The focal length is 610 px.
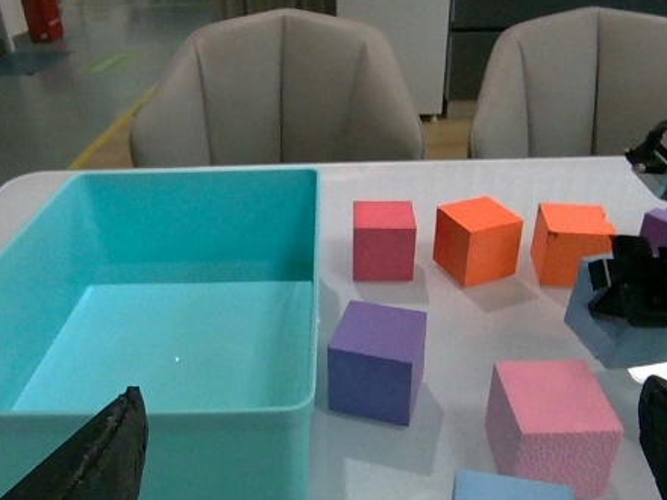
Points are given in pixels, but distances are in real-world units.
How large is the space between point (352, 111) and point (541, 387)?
2.410 feet

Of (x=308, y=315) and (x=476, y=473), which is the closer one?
(x=476, y=473)

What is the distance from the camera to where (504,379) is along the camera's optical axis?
0.38 metres

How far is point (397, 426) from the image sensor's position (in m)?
0.43

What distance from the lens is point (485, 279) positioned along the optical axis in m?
0.59

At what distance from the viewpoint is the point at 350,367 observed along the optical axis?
1.329 ft

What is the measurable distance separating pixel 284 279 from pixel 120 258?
174 millimetres

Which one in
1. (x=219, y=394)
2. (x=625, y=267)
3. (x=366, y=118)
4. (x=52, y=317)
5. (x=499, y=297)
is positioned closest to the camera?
(x=625, y=267)

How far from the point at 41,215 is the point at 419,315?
0.33 metres

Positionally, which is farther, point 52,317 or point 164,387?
point 52,317

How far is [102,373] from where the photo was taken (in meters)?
0.48

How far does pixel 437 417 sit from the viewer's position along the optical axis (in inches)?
17.13

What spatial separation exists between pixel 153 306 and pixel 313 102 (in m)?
0.59

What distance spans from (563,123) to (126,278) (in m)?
0.79

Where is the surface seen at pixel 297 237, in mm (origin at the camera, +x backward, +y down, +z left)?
(-609, -13, 36)

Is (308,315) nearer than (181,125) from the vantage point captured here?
Yes

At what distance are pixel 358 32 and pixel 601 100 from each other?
438mm

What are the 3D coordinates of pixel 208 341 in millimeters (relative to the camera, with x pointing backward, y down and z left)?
(-515, 79, 107)

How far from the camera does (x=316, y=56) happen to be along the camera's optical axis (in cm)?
103.6

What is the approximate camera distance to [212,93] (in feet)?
3.47

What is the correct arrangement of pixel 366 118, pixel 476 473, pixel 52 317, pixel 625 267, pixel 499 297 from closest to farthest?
pixel 476 473
pixel 625 267
pixel 52 317
pixel 499 297
pixel 366 118

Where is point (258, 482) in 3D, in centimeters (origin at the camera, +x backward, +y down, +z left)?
(-33.5, 13.0, 4.2)

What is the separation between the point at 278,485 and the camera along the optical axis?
33.7cm
